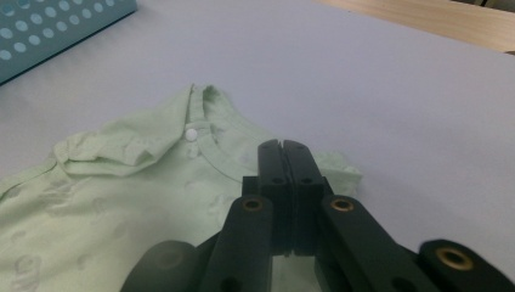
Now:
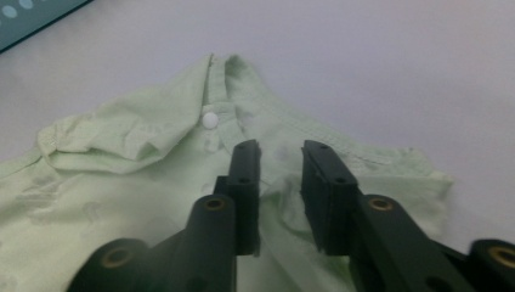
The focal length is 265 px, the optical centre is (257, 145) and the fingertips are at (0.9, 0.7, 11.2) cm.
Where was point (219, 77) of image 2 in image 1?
[198, 102]
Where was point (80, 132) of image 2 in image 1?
[88, 145]
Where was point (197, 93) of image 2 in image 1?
[181, 114]
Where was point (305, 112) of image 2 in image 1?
[263, 128]
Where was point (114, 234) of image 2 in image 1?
[117, 221]
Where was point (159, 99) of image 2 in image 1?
[152, 119]
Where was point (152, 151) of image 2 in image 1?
[147, 158]
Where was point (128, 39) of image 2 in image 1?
[122, 70]
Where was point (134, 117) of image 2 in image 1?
[131, 133]
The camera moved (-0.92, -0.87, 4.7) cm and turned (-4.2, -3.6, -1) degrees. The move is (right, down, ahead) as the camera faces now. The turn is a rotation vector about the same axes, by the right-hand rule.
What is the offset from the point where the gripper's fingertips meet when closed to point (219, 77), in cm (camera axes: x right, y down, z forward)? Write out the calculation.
Match in image 1: (198, 102)
Lens distortion: small
Without the rotation = (198, 102) rotated by (4.2, 3.6, 1) degrees = (215, 82)
Shift in y = 82 - 77 = 5 px, too small to triangulate
Depth ≈ 15.4 cm
Right of the camera = (x - centre x) * depth / focal length = (219 - 257) * 15.4 / 265 = -2.2 cm
Down from the camera = (y - centre y) * depth / focal length = (77 - 145) * 15.4 / 265 = -4.0 cm
From the fingertips = (right, down, depth) - fingertips = (-2.2, -4.0, 15.4) - (0.9, 0.7, 11.2) = (-3.1, -4.7, 4.2) cm
If I closed now, would that point be between the fingertips? no
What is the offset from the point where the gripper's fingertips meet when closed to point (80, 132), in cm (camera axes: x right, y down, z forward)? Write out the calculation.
Match in image 1: (88, 145)
Lens distortion: small
Without the rotation = (88, 145) rotated by (4.2, 3.6, 1) degrees = (110, 123)
Shift in x = 110 - 80 = 30 px
Pixels from centre = 110 - 257 = -147 px
Depth = (focal length * move right - pixels from centre * move ahead) / shift = (265 * (-0.92) - (-147) * 4.7) / 30 = (-243.8 - (-690.9)) / 30 = 447.1 / 30 = 14.9 cm
Right of the camera = (x - centre x) * depth / focal length = (80 - 257) * 14.9 / 265 = -10.0 cm
Down from the camera = (y - centre y) * depth / focal length = (132 - 145) * 14.9 / 265 = -0.7 cm
From the fingertips = (right, down, depth) - fingertips = (-10.0, -0.7, 14.9) - (0.9, 0.7, 11.2) = (-10.9, -1.4, 3.7) cm
If I closed now, would that point be between the fingertips? no
